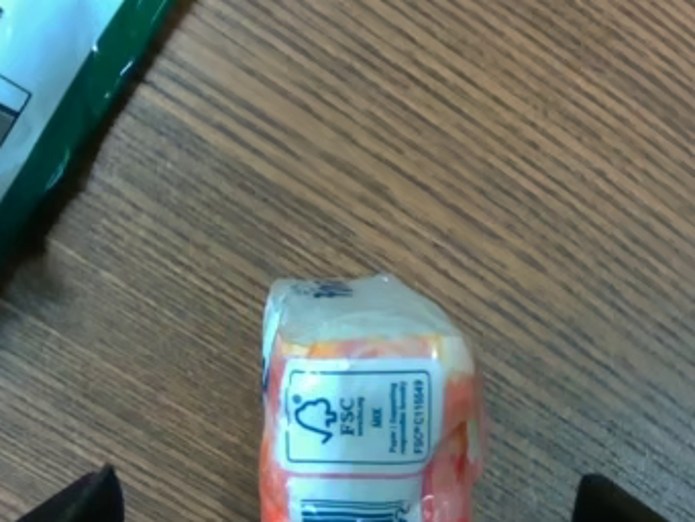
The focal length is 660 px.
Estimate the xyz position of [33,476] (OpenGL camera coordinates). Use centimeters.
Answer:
(-6.2, -4.3, -13.0)

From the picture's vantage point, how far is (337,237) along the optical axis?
12.9 centimetres

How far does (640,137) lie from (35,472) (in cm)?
13.7

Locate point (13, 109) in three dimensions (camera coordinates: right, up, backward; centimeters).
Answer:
(-5.6, 2.6, -11.1)

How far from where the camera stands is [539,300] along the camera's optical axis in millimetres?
134

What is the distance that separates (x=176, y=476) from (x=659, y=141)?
4.63 inches

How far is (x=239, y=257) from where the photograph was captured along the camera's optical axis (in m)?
0.128

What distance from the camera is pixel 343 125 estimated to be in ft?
0.417

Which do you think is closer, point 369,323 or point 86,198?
point 369,323

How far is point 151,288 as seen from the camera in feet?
0.419

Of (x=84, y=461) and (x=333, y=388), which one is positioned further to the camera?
(x=84, y=461)

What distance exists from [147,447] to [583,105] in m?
0.110

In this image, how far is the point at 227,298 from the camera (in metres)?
0.129

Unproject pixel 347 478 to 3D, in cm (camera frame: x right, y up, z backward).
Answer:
(0.0, -2.5, -7.5)

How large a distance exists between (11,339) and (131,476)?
0.117 feet

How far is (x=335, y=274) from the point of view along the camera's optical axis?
130 mm

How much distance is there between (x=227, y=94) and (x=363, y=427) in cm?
7.5

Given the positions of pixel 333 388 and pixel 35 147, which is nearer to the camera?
pixel 333 388

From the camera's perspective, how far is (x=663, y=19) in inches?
5.11

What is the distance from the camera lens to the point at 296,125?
0.126 m
